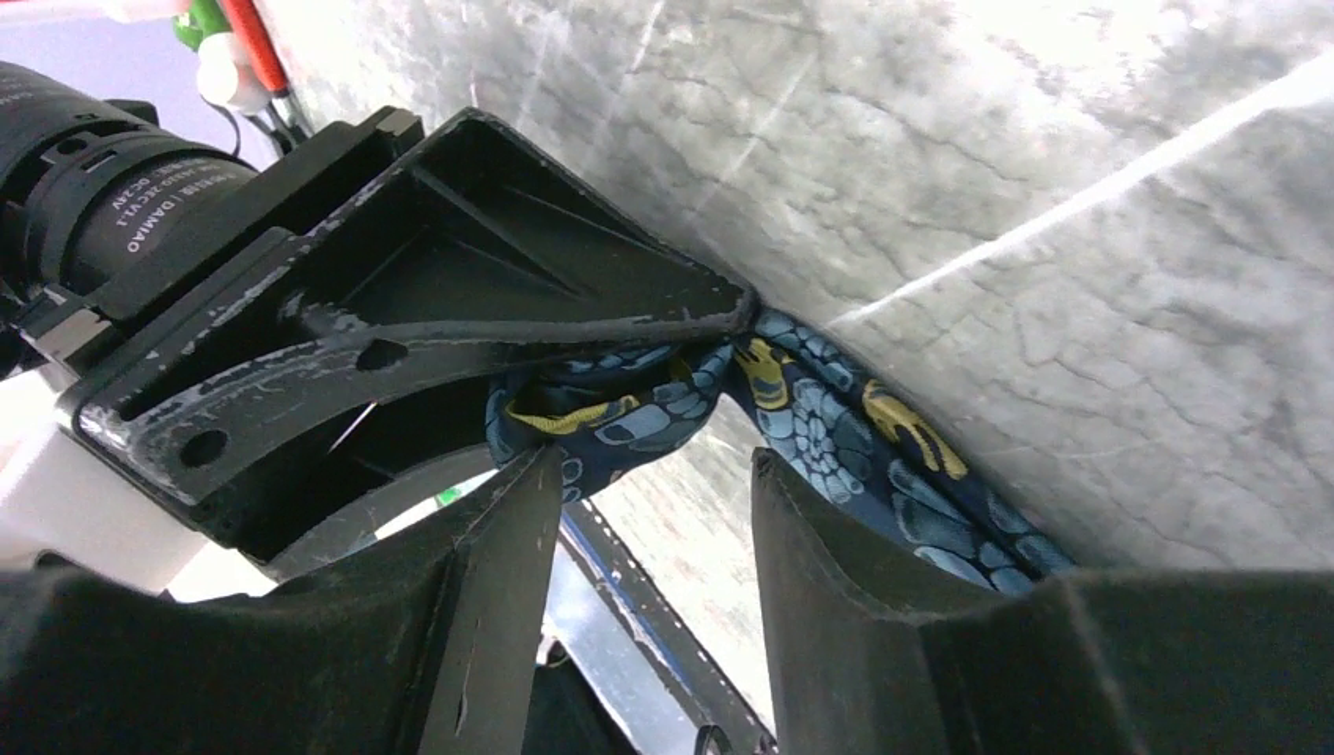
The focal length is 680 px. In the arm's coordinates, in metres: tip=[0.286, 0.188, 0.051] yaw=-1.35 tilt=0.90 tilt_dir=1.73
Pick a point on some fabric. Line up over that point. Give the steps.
Fabric: at (623, 405)
Spot straight below the gripper: (766, 387)
Gap right in the image ≈ -0.012 m
Gap up in the image ≈ 0.005 m (measured parallel to the ground, though from here the point appears below the landing spot)
Image right, in the arm's axes = (cos(yaw), sin(yaw)) = (cos(-1.35), sin(-1.35)) = (0.219, -0.976)
Image up, in the arm's axes = (-sin(yaw), cos(yaw)) = (0.976, 0.219)
Move = gap right × image right + gap up × image up = -0.012 × (0.219, -0.976) + 0.005 × (0.976, 0.219) = (0.002, 0.013) m
New position = tip + move = (0.286, 0.188) + (0.002, 0.013) = (0.288, 0.201) m
Distance to move = √(0.002² + 0.013²) = 0.013 m
Already lined up (within 0.02 m)? 0.013 < 0.02, so yes
